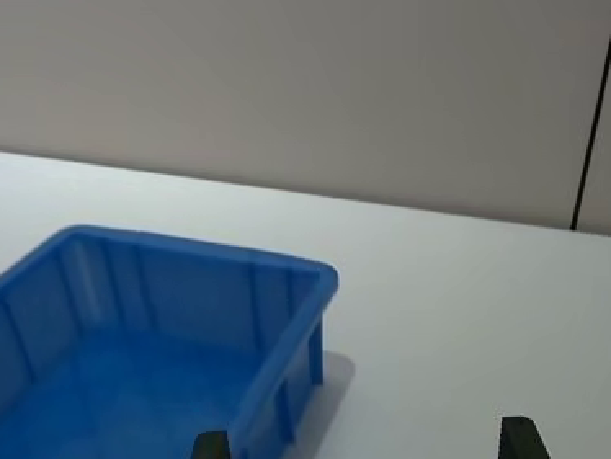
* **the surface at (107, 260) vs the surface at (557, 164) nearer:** surface at (107, 260)
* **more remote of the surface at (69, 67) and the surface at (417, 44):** surface at (69, 67)
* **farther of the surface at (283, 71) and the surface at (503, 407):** surface at (283, 71)
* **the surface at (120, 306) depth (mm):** 422
